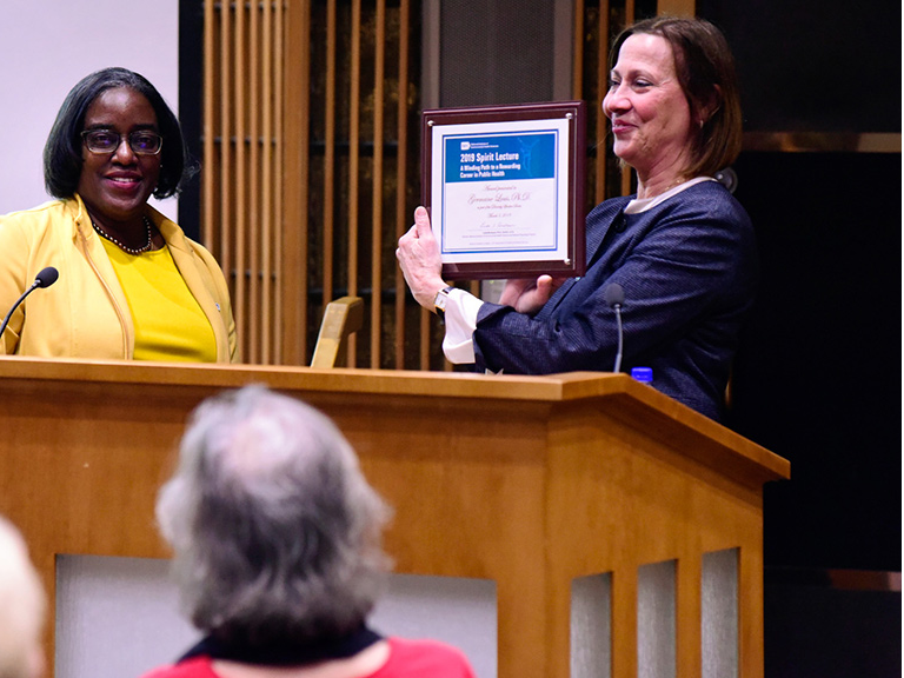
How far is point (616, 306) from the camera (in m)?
4.668
